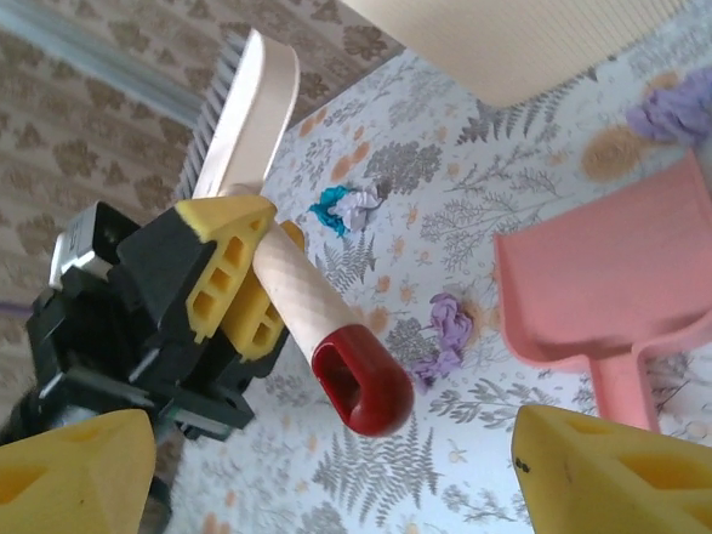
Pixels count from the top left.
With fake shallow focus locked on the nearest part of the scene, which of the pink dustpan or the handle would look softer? the pink dustpan
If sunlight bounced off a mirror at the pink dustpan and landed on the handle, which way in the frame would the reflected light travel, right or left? left
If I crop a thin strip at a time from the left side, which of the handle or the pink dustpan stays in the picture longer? the pink dustpan
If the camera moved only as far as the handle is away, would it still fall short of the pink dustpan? yes
